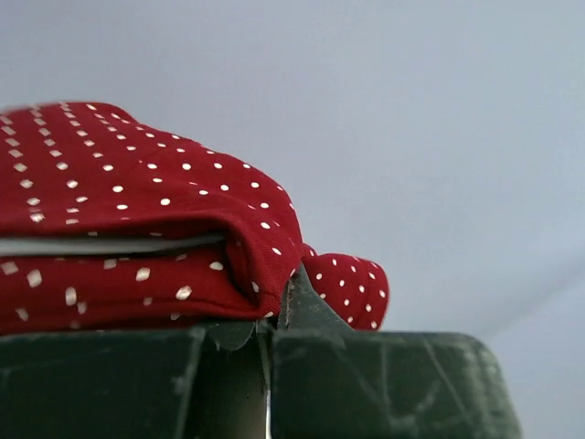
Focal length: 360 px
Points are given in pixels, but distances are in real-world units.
As the crow flies, the spot at pixel <425, 250> to the spot at pixel <144, 325> is 61.7cm.
The camera is separated from the spot at pixel <549, 190> by 65.1cm.
Along the camera's viewing axis, the spot at pixel <144, 325> is 10.1cm out.
The estimated distance from the spot at pixel <229, 116> to the spot at pixel <484, 267> is 61.5cm.
The spot at pixel <419, 141> has a depth from the camera of 50.6cm.
Along the camera's viewing axis, the spot at pixel <229, 116> is 40.8cm out.
Of the spot at pixel <484, 267> and the spot at pixel <352, 419>, the one sitting further away is the spot at pixel <484, 267>.
